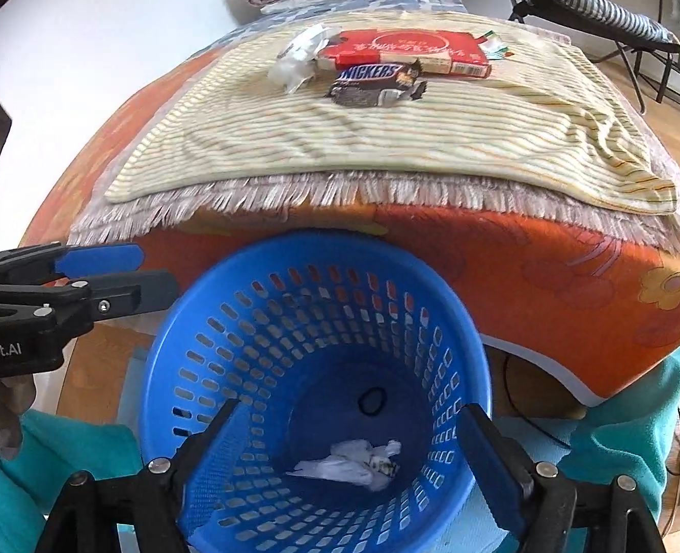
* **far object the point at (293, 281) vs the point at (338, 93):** the point at (293, 281)
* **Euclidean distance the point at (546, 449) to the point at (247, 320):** 41.0cm
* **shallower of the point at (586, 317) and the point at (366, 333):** the point at (586, 317)
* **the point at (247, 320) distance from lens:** 29.7cm
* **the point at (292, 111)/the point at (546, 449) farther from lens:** the point at (546, 449)
